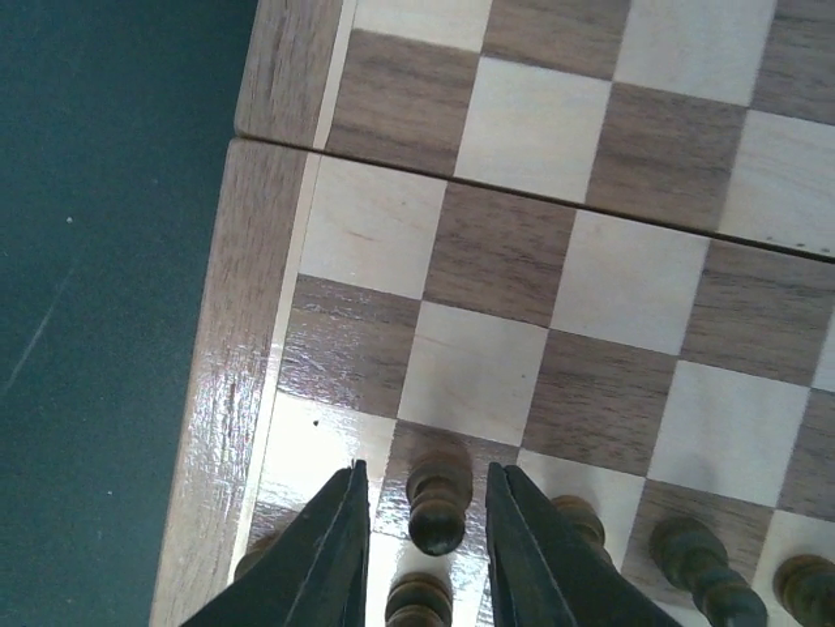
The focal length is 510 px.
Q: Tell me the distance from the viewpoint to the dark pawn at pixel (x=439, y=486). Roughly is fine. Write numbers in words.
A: Eleven centimetres
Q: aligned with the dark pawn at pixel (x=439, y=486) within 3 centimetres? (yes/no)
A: Yes
